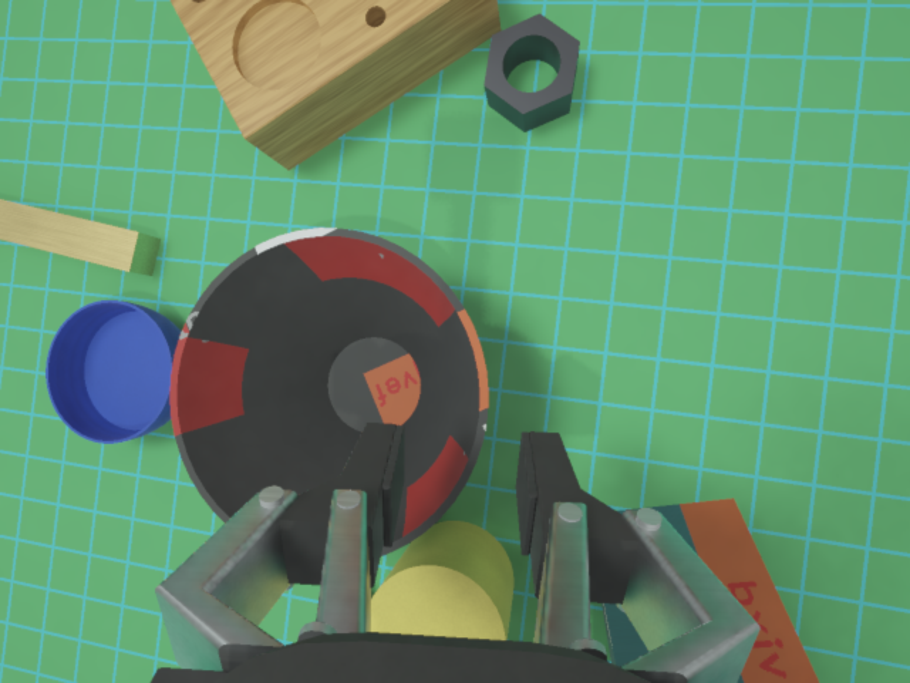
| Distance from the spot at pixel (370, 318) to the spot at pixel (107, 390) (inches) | 5.0 |
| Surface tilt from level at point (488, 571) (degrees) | 90 |
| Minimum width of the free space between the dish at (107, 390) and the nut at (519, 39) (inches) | 6.2 |
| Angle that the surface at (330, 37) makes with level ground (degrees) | 0 |
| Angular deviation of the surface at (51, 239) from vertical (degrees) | 90 |
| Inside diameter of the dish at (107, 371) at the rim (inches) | 2.2 |
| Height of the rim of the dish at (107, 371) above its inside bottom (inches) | 0.6 |
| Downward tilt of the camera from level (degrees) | 80 |
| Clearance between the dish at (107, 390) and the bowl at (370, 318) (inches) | 1.5 |
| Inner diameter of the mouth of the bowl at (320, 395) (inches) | 3.9 |
